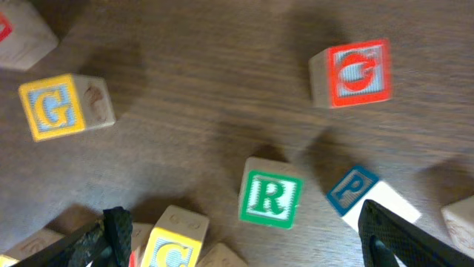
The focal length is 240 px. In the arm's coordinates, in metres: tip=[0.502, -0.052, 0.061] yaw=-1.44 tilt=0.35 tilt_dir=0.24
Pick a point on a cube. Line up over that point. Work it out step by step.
Cube: at (272, 181)
Where the gripper would land: (238, 185)
Error right in the picture ~ 0.019 m
Error up in the picture ~ 0.005 m
Picture right, in the arm's axes = (cos(yaw), sin(yaw)) = (cos(-1.44), sin(-1.44)) = (0.130, -0.991)
Picture up, in the arm's axes = (-sin(yaw), cos(yaw)) = (0.991, 0.130)
Move = error right * picture right + error up * picture up = 0.019 * (0.130, -0.991) + 0.005 * (0.991, 0.130) = (0.007, -0.018) m
New position = tip + move = (0.502, -0.052) + (0.007, -0.018) = (0.509, -0.070) m
Length of the move = sqrt(0.007**2 + (-0.018)**2) = 0.019 m
Lined up before the move (within 0.02 m)? 0.019 < 0.02, so yes
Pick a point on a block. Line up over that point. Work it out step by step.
Block: at (349, 67)
Where the gripper would land: (238, 185)
Error right in the picture ~ 0.055 m
Error up in the picture ~ 0.064 m
Picture right, in the arm's axes = (cos(yaw), sin(yaw)) = (cos(-1.44), sin(-1.44)) = (0.130, -0.991)
Picture up, in the arm's axes = (-sin(yaw), cos(yaw)) = (0.991, 0.130)
Move = error right * picture right + error up * picture up = 0.055 * (0.130, -0.991) + 0.064 * (0.991, 0.130) = (0.071, -0.046) m
New position = tip + move = (0.502, -0.052) + (0.071, -0.046) = (0.573, -0.098) m
Length of the move = sqrt(0.071**2 + (-0.046)**2) = 0.085 m
Lined up before the move (within 0.02 m)? 0.085 >= 0.02, so no
